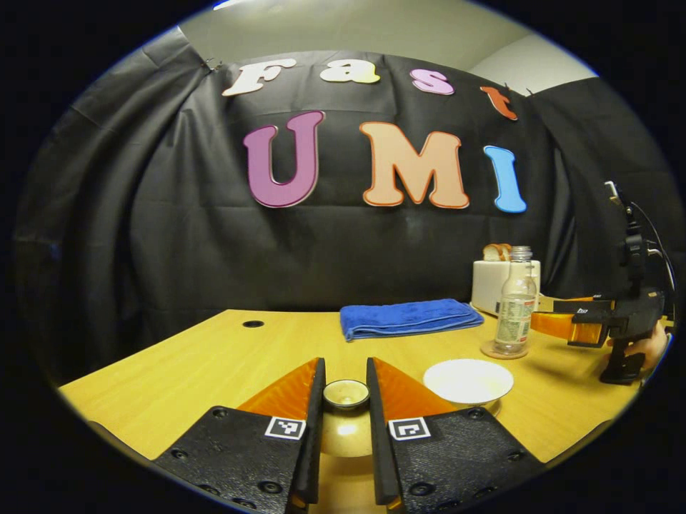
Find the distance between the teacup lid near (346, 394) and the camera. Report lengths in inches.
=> approx. 4.0 in
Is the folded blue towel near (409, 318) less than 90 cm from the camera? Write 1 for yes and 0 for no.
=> 1
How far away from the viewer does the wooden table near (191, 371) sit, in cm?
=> approx. 23.5 cm
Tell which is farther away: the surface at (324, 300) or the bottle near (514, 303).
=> the surface at (324, 300)
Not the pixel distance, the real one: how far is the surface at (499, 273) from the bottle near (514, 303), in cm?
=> approx. 26.1 cm
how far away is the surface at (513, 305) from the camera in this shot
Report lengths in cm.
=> approx. 26.7 cm
